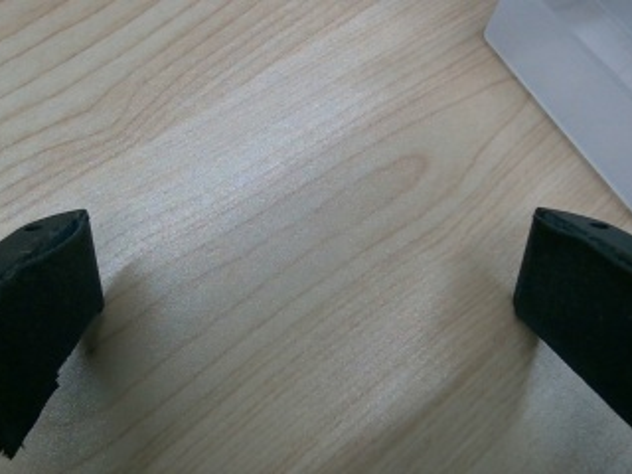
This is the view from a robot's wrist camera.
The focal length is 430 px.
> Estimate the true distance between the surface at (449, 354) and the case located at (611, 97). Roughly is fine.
Somewhere around 3 inches.
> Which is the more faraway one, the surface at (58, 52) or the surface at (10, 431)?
That would be the surface at (58, 52).
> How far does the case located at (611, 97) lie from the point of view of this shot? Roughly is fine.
About 4 inches from the camera.
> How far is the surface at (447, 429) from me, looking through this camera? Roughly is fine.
Roughly 3 inches from the viewpoint.
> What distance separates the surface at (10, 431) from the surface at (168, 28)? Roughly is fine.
They're about 4 inches apart.
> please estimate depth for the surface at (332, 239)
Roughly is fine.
Looks like 4 inches.
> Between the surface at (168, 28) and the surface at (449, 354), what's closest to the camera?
It looks like the surface at (449, 354) is nearer.
